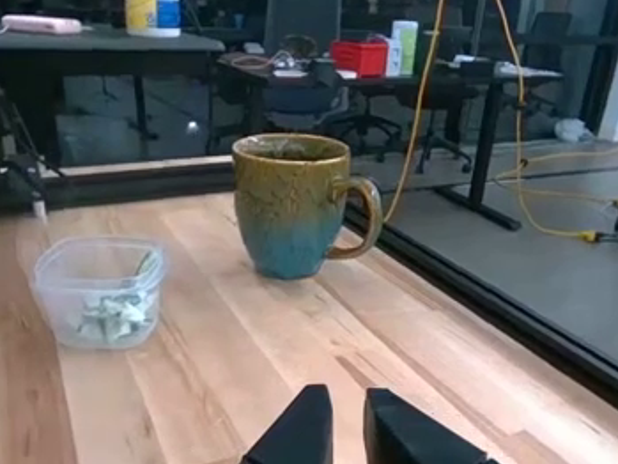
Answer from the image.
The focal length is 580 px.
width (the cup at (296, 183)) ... 0.122 m.
